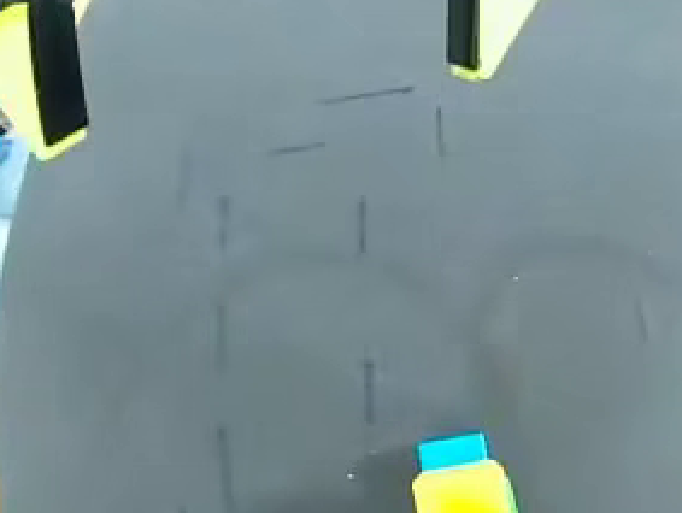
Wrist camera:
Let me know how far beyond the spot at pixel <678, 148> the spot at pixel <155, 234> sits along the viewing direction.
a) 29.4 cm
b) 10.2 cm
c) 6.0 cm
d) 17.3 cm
c)
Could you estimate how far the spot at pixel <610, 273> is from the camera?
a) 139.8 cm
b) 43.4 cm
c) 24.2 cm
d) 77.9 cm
c)
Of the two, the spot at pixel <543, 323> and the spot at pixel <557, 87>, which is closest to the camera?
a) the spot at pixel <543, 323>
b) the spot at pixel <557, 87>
a)
